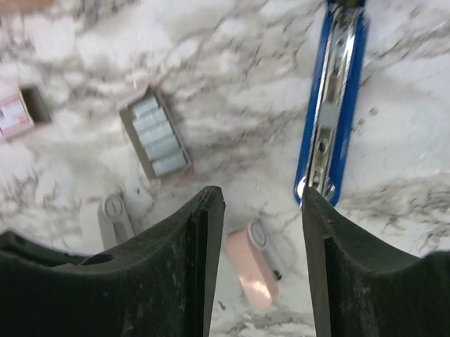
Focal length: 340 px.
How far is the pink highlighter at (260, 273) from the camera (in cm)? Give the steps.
Actual span ≈ 6.1 cm
Edges: (241, 229), (273, 302)
Span in the image = √((273 − 241)² + (302 − 229)²) = 80 px
Depth = focal length × actual span / span in the image = 340 × 6.1 / 80 = 25.9 cm
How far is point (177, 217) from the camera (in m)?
0.106
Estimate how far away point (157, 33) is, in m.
0.280
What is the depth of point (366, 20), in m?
0.235
